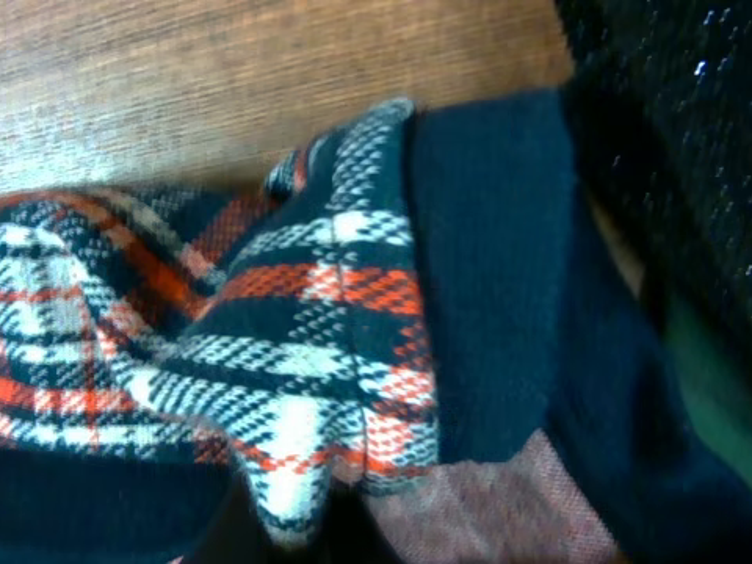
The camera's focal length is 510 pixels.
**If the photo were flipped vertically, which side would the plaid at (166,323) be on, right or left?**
Left

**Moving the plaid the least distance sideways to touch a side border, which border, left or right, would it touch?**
Left

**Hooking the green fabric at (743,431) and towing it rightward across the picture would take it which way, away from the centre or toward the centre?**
Away from the centre

